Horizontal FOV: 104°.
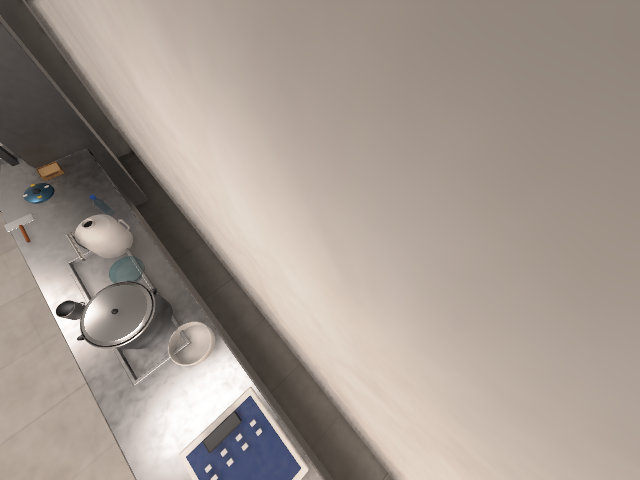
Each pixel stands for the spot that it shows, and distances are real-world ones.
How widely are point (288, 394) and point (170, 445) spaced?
3.824ft

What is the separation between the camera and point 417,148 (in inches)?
5.69

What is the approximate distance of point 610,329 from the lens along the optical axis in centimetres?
12.3

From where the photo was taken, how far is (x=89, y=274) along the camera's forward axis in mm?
1841

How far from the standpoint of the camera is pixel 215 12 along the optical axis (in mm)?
214

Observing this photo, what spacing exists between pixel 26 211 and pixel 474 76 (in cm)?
307.6

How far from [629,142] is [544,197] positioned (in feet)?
0.102

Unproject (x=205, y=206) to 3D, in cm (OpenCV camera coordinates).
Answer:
(-47.2, -13.8, 103.0)

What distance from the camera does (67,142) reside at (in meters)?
2.212

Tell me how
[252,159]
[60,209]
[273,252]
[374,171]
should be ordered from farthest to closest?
[60,209], [273,252], [252,159], [374,171]

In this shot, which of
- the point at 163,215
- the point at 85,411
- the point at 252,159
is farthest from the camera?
the point at 163,215

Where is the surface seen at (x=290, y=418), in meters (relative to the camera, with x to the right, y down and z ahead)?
(-0.278, 1.680, 2.351)

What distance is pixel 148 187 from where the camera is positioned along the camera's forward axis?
129.91 inches

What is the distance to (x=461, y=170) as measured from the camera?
132 millimetres

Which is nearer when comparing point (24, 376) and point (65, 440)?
point (65, 440)

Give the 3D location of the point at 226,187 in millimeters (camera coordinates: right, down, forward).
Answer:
(-208, -117, 556)

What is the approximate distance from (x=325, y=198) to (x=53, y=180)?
3.020 metres

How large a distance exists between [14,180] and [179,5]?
307.9cm

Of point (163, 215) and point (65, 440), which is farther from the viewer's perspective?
point (163, 215)

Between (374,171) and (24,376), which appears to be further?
(24,376)

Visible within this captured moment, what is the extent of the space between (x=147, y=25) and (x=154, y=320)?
5.232 feet

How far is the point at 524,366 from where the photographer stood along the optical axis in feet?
0.596

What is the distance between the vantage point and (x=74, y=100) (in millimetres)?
2734
